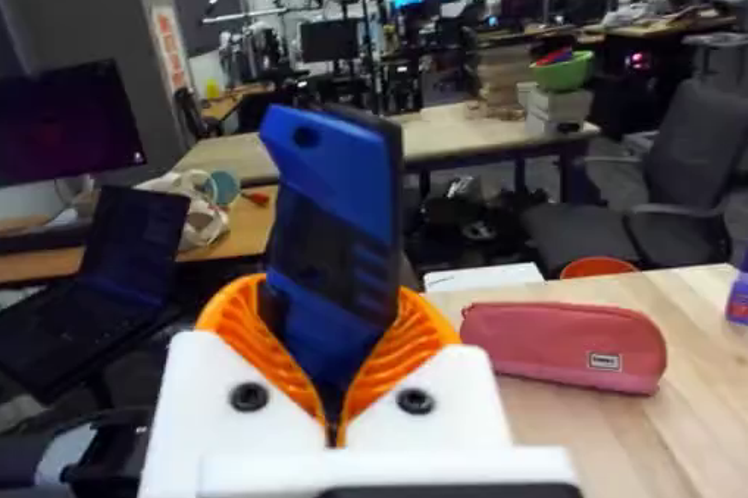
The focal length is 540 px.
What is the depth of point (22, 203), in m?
2.331
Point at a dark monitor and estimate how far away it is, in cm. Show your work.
Position in the image: (49, 124)
Opposite edges: (39, 73), (59, 178)
Size in pixels = sqrt((59 - 39)**2 + (178 - 73)**2) = 107 px
True size ~ 32.4 cm
Depth = focal length * true size / size in pixels = 540 * 32.4 / 107 = 163.5 cm
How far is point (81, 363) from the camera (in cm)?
80.4
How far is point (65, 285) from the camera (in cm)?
104.8
